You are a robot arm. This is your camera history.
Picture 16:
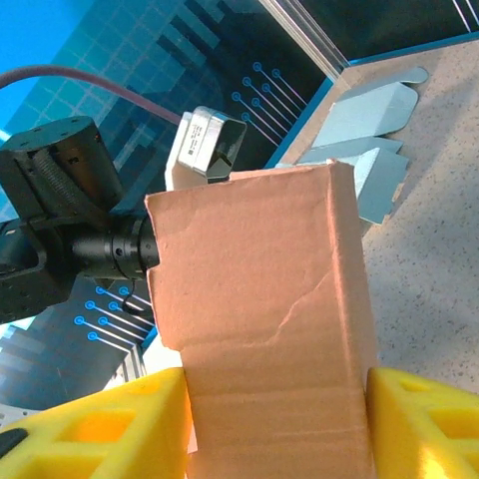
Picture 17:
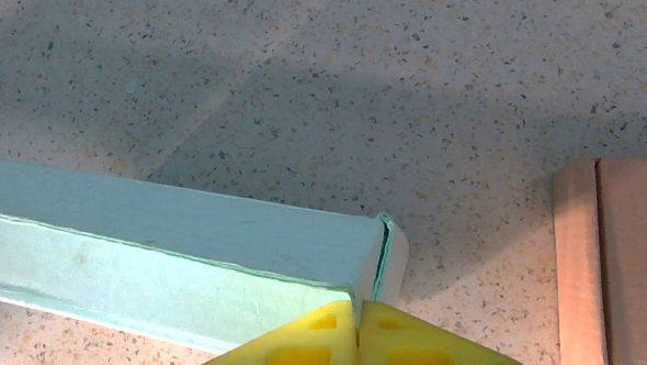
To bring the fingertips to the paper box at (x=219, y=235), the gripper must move 3.6 centimeters left, 0.8 centimeters up and 2.3 centimeters forward.
